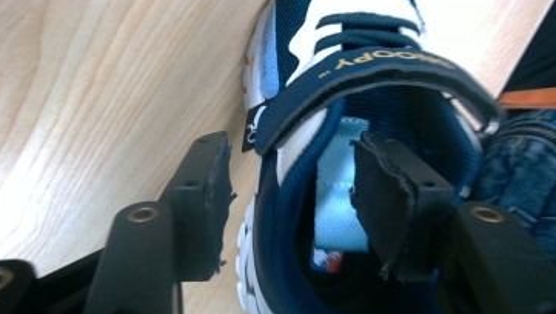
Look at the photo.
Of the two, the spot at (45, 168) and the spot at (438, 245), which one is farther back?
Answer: spot at (45, 168)
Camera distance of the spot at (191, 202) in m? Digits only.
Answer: 0.080
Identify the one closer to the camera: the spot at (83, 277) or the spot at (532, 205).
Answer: spot at (83, 277)
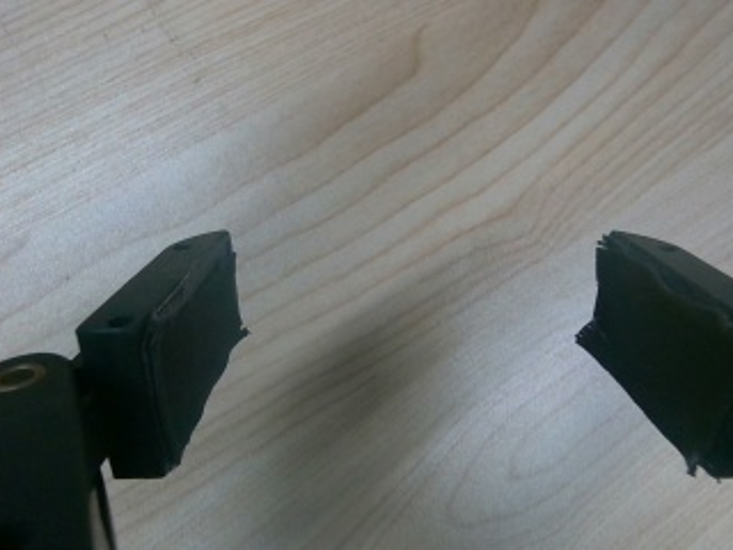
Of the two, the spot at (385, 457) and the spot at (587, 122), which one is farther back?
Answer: spot at (587, 122)
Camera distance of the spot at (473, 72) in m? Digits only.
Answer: 0.160
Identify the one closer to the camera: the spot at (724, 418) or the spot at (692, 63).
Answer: spot at (724, 418)
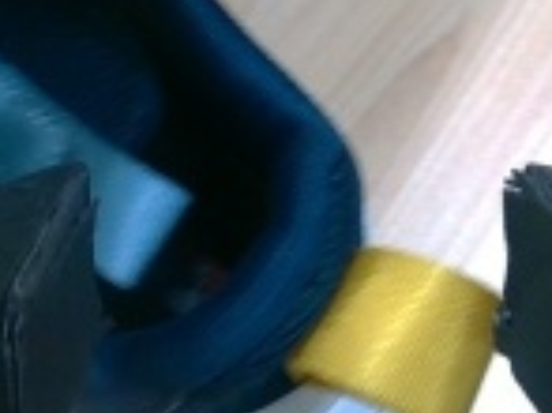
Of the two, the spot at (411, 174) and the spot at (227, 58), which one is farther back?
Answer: spot at (411, 174)
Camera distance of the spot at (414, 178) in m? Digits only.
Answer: 0.225
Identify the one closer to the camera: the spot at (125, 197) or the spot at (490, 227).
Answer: spot at (125, 197)
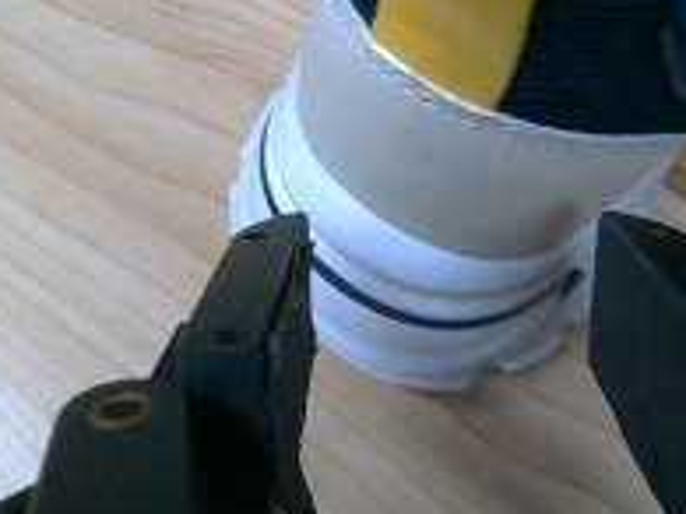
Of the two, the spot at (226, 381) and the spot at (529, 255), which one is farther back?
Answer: spot at (529, 255)
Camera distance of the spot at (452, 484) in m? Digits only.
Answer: 0.157
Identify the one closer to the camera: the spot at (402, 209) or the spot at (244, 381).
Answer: spot at (244, 381)
